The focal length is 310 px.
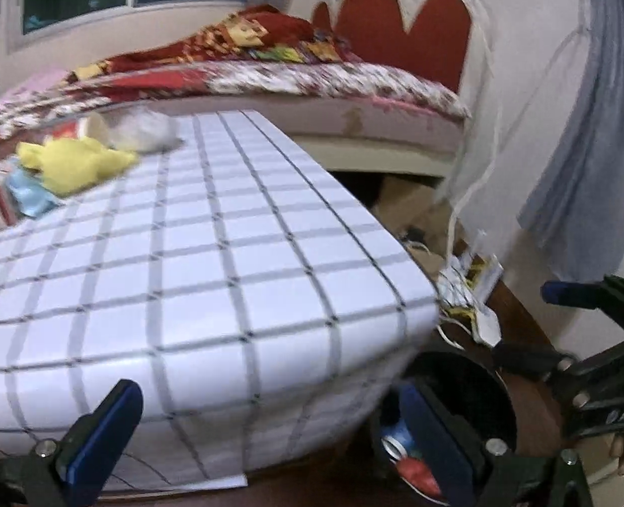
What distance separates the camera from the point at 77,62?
123.3 cm

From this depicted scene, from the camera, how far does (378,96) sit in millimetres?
745

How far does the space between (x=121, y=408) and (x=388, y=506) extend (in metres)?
0.55

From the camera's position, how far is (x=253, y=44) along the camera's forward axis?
3.840 feet

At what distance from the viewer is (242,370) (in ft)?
0.46

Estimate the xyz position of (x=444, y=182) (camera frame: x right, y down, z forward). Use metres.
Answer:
(0.475, -0.260, 1.013)

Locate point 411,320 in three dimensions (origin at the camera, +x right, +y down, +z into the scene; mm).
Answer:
(62, 39, 178)

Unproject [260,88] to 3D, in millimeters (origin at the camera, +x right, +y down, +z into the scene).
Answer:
(-98, -362, 594)

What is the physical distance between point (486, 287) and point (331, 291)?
81.3 centimetres

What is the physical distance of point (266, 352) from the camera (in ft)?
0.47

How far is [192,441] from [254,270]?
0.413ft

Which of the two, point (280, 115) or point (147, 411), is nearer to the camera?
point (147, 411)

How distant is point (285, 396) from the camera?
16.3 centimetres

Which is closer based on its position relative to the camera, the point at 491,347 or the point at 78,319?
the point at 78,319

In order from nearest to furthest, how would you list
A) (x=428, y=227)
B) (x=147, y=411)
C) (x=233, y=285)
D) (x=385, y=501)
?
(x=147, y=411) < (x=233, y=285) < (x=385, y=501) < (x=428, y=227)

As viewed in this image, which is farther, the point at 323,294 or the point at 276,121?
the point at 276,121

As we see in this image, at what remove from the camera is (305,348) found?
0.498ft

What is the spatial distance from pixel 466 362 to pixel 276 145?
0.41 m

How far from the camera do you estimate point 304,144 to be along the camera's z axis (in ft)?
2.40

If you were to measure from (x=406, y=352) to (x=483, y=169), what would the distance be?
940 millimetres

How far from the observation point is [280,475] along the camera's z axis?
0.42 m

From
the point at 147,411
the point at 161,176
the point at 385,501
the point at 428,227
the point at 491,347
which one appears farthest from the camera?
the point at 428,227

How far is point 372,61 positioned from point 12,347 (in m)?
1.53
